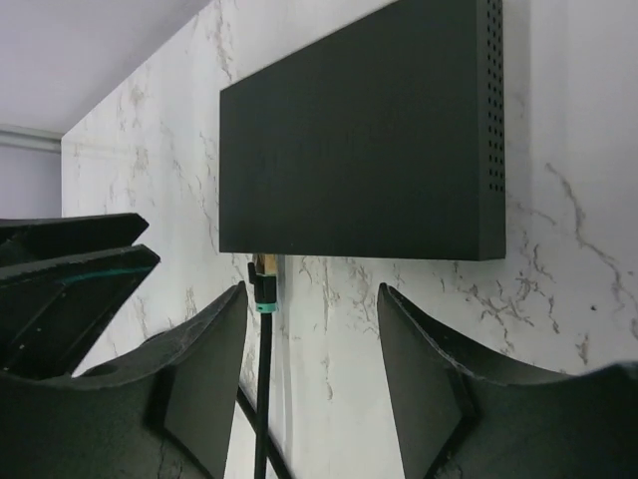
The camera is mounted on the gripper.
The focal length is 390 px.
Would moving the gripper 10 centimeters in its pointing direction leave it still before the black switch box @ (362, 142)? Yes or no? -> no
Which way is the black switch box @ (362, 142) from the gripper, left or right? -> right
